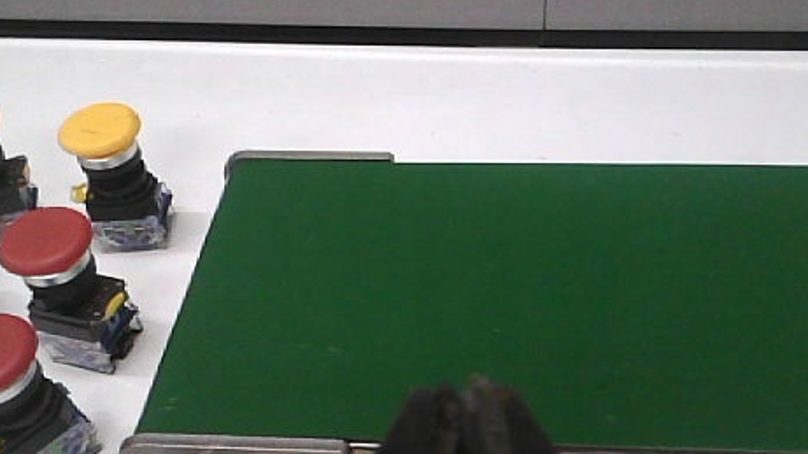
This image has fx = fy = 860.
From the camera, how far is the yellow button at (x=97, y=132) (cm)? A rough figure will do. Just the number.
41
How far should the jaws open to grab the yellow button at (x=97, y=132) (cm)? A rough figure will do. Just the number.
4
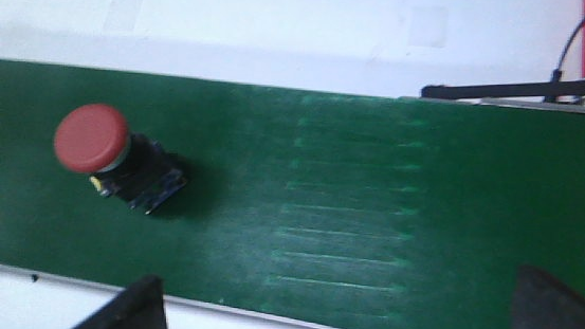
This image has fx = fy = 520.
From the camera, how far is the green conveyor belt (cm)? A rough figure will do. Just the number.
30
How far should the jaws open to grab the red button (cm)? A rough figure will do. Just the number.
4
